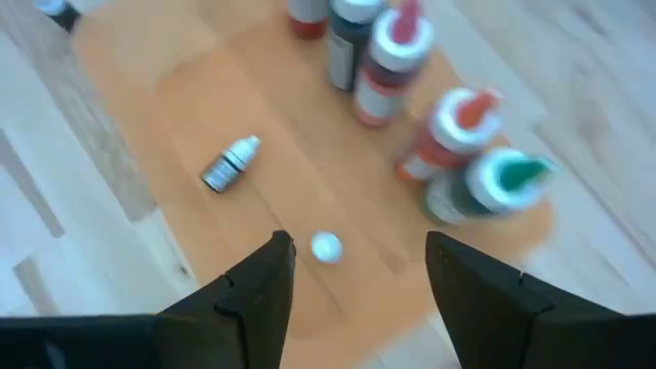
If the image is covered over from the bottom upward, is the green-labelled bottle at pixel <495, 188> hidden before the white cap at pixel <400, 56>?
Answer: Yes.
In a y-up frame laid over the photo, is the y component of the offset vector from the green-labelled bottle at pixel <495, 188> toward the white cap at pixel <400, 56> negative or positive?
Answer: Positive.
